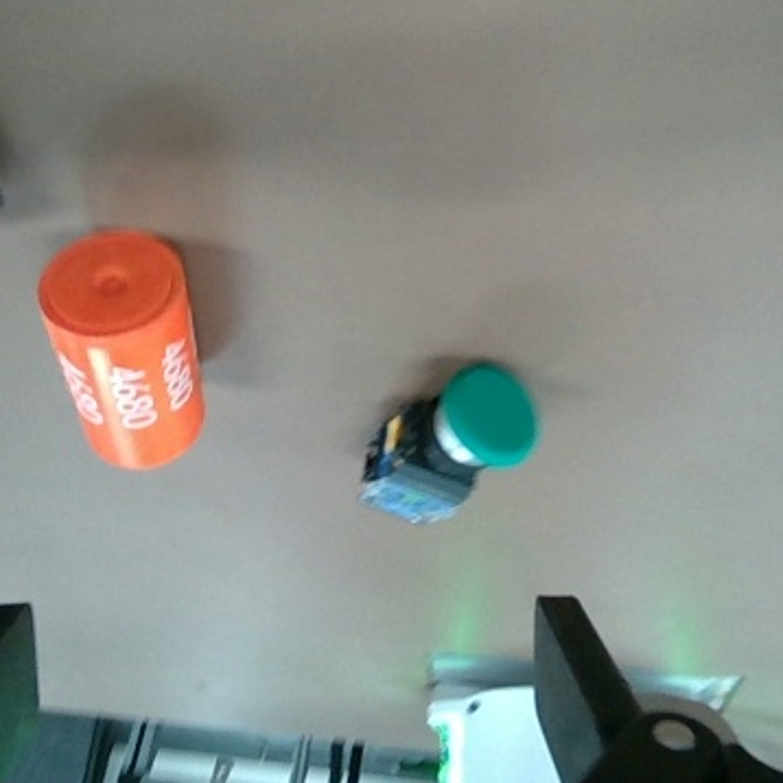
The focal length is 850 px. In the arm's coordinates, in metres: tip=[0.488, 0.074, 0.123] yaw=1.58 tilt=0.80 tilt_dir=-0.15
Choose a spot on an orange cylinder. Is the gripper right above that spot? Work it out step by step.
Orange cylinder: pixel (121, 351)
Spot straight below the gripper: (371, 173)
Gap right in the image: about -0.070 m
Gap up in the image: about -0.040 m
Image right, in the arm's axes = (cos(yaw), sin(yaw)) = (cos(1.58), sin(1.58)) = (-0.009, 1.000)
Image up, in the arm's axes = (-sin(yaw), cos(yaw)) = (-1.000, -0.009)
Move = gap right * image right + gap up * image up = -0.070 * (-0.009, 1.000) + (-0.040) * (-1.000, -0.009) = (0.041, -0.070) m
Goal = tip + move = (0.488, 0.074) + (0.041, -0.070) = (0.529, 0.004) m
Length of the move = sqrt(0.041^2 + (-0.070)^2) = 0.081 m
Lined up (within 0.02 m)? 0.081 >= 0.02, so no
